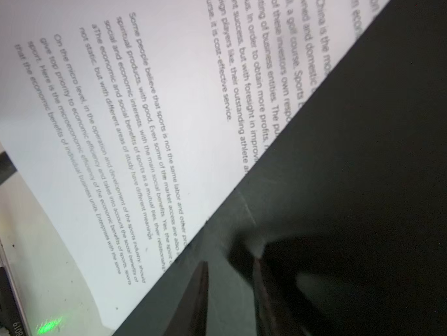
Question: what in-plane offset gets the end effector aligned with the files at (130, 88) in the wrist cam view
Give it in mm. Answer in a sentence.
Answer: You'd go 47 mm left and 63 mm up.

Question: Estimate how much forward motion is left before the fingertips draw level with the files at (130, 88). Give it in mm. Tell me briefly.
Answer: The files at (130, 88): 47 mm.

